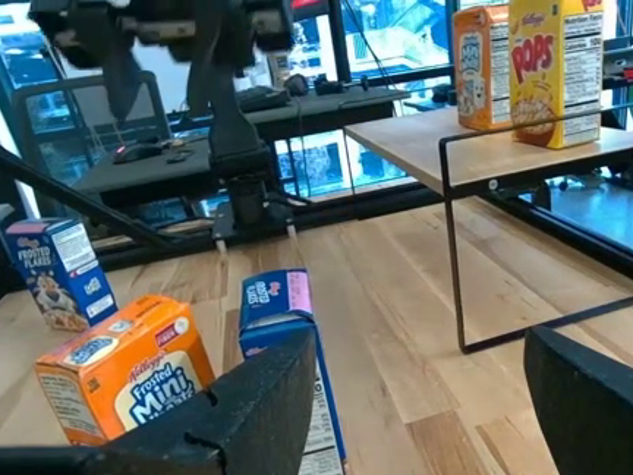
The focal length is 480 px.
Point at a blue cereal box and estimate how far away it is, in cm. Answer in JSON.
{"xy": [57, 266], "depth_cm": 49.9}
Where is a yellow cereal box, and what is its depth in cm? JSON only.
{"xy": [556, 27], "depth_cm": 36.5}
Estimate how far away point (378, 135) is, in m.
0.599
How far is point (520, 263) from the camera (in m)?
0.556
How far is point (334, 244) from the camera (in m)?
0.692
